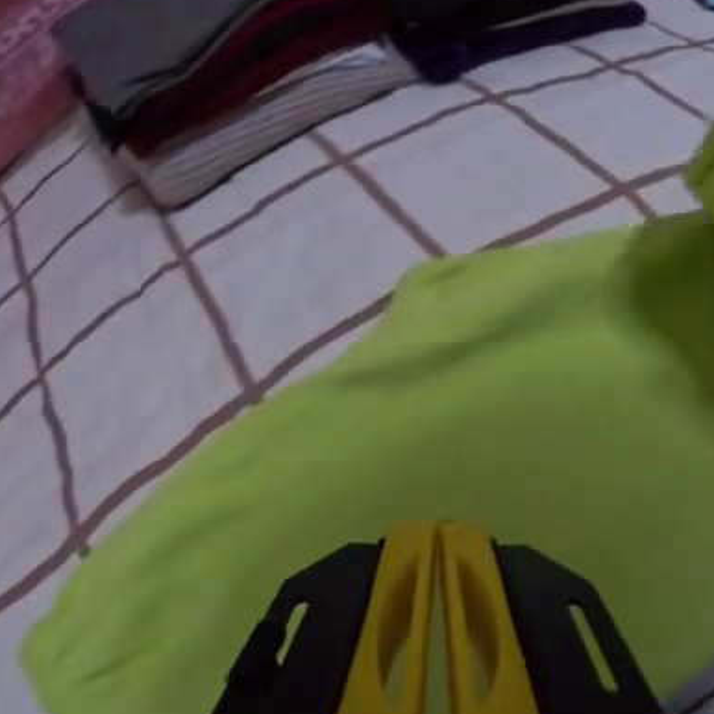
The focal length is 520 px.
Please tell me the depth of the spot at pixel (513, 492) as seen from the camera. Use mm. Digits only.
303

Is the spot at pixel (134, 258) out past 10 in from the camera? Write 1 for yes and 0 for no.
1

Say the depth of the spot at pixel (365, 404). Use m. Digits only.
0.355

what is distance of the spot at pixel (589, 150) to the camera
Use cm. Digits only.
50.3

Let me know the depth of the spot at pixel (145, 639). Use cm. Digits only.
28.8

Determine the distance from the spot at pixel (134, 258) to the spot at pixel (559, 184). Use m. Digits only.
0.441

